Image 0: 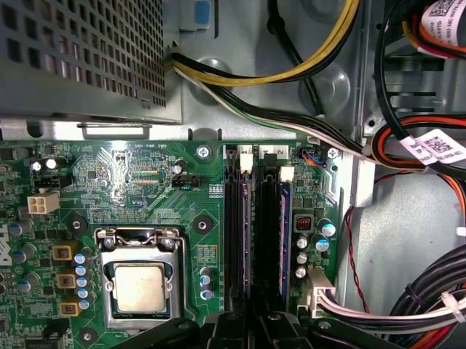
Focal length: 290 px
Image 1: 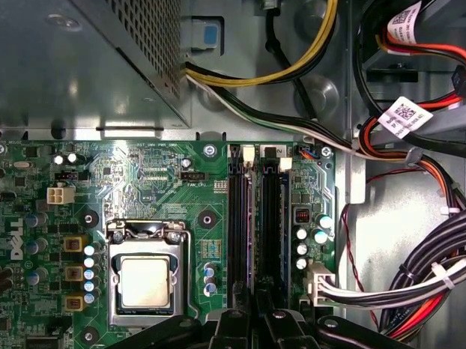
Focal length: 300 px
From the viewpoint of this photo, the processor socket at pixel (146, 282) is 18.1 cm away.
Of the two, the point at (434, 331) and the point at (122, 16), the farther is the point at (434, 331).
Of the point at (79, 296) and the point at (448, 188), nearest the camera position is the point at (448, 188).
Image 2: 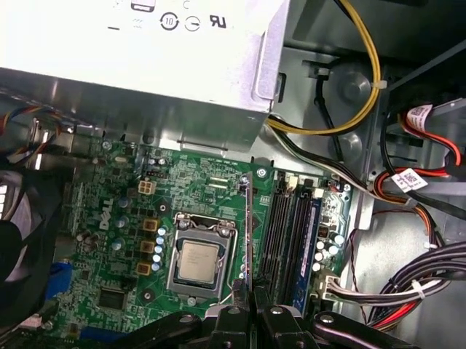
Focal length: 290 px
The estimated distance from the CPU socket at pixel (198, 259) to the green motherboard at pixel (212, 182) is 6.4 cm.
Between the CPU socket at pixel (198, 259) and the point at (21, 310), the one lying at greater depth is the CPU socket at pixel (198, 259).
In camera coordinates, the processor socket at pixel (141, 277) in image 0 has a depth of 17.1 cm.
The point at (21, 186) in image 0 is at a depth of 16.8 cm.
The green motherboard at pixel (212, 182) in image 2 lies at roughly 24.4 cm from the camera.
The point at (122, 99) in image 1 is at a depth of 12.1 cm.
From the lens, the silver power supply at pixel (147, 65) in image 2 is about 10.2 cm away.
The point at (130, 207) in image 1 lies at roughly 18.8 cm from the camera.
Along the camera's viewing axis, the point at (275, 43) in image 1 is 19.7 cm out.
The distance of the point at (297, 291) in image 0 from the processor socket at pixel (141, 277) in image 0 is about 9.3 cm.
